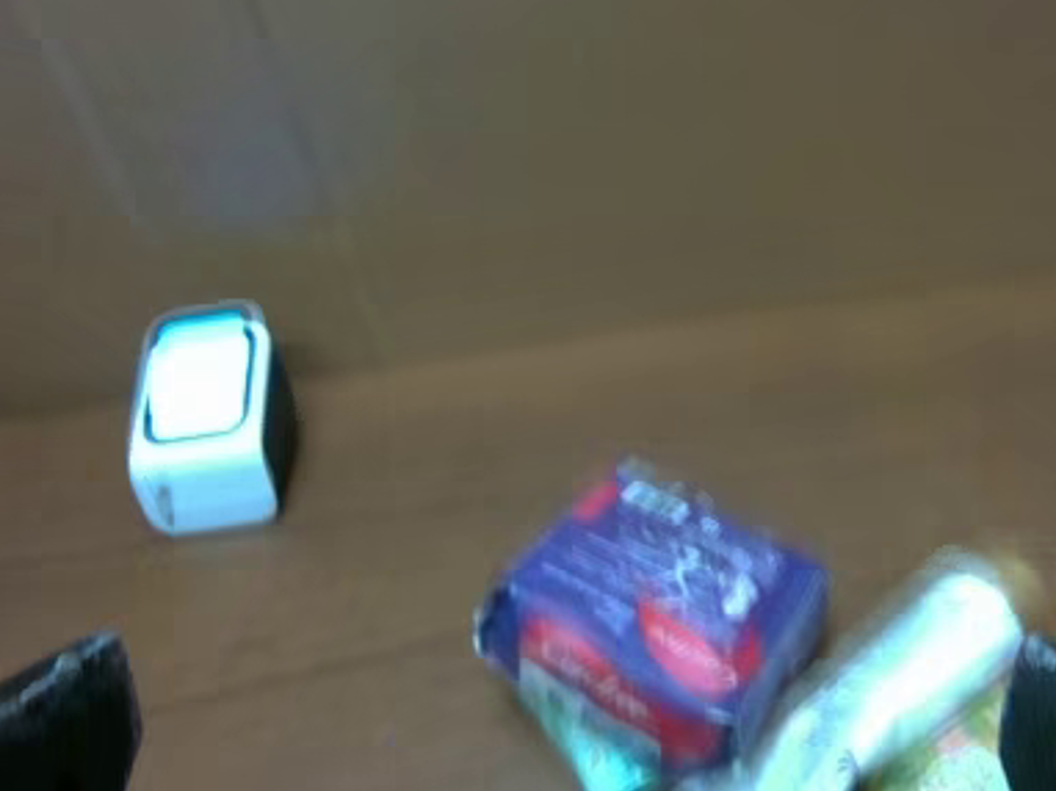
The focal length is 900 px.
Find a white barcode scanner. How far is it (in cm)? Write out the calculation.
Location: (214, 419)
Edge pixels: (131, 429), (292, 405)
Apparent span = sqrt((292 - 131)^2 + (429 - 405)^2) = 163 px
Actual span: about 10.3 cm
Distance = focal length * actual span / apparent span = 900 * 10.3 / 163 = 56.9 cm
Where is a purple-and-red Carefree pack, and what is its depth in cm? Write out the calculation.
Location: (656, 607)
Edge pixels: (537, 545), (777, 688)
Apparent span = sqrt((777 - 537)^2 + (688 - 545)^2) = 279 px
Actual span: about 12.4 cm
Distance = focal length * actual span / apparent span = 900 * 12.4 / 279 = 40.0 cm
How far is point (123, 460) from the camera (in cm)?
67.6
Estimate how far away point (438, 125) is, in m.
0.61
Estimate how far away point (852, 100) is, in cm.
60.4
